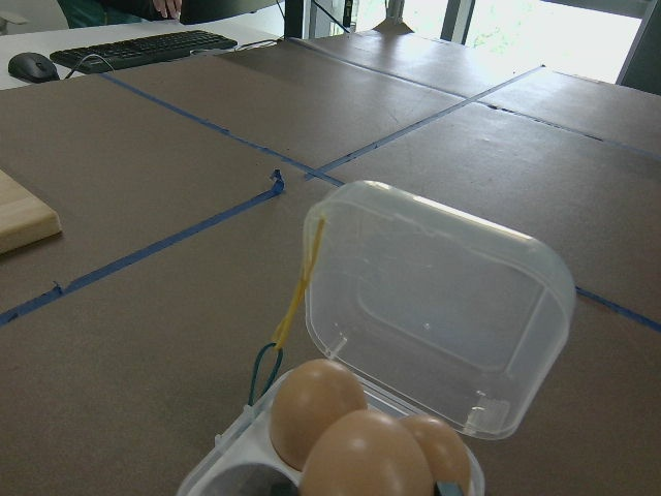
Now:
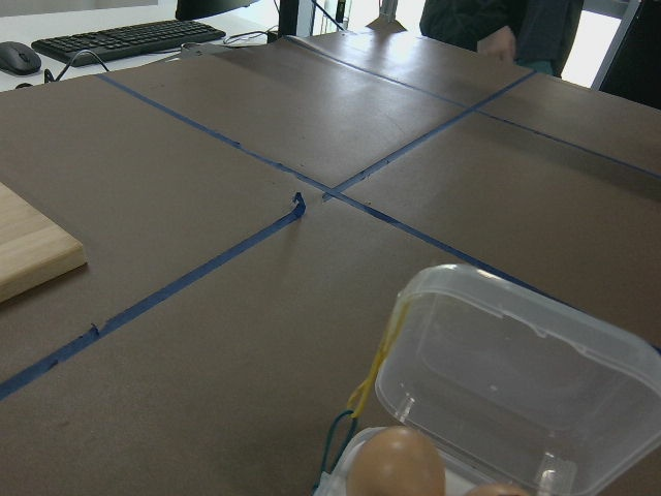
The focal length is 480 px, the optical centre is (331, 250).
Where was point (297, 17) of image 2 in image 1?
[303, 21]
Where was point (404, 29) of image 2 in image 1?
[411, 30]
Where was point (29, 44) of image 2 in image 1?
[47, 55]
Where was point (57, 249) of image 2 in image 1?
[31, 216]
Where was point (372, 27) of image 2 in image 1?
[378, 29]
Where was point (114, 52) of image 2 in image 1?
[127, 60]
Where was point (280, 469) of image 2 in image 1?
[220, 415]
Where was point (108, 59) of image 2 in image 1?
[122, 67]
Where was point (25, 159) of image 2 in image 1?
[19, 145]
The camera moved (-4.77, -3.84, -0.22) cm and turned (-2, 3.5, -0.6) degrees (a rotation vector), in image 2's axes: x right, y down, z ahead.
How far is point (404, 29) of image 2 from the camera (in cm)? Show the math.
In image 1: (411, 30)
Lens distortion: small
Corrected for the turn = (411, 30) rotated by (2, -3.5, 0.6) degrees = (385, 12)
Disparity in x = 385 - 404 = -19 px
Pixels from centre = 385 - 331 = 54 px
Depth = (focal length * move right - pixels from centre * move ahead) / disparity = (480 * (-4.77) - 54 * (-0.22)) / (-19) = (-2289.6 - (-11.88)) / (-19) = -2277.72 / (-19) = 119.9 cm
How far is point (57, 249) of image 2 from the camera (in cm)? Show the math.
In image 1: (31, 216)
Lens distortion: small
Corrected for the turn = (31, 216) rotated by (2, -3.5, 0.6) degrees = (-12, 194)
Disparity in x = -12 - 57 = -69 px
Pixels from centre = -12 - 331 = -343 px
Depth = (focal length * move right - pixels from centre * move ahead) / disparity = (480 * (-4.77) - (-343) * (-0.22)) / (-69) = (-2289.6 - 75.46) / (-69) = -2365.06 / (-69) = 34.3 cm
